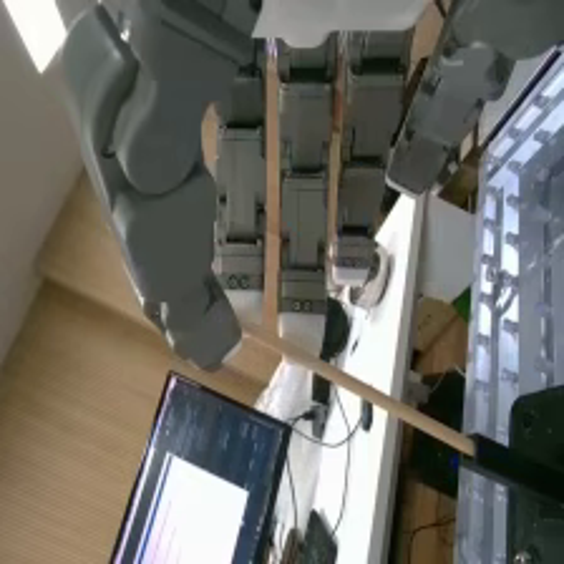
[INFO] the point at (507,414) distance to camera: 0.21 meters
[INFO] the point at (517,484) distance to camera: 0.14 meters
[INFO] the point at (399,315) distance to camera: 0.57 meters
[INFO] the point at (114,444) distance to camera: 2.30 meters
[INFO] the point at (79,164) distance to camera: 2.62 meters
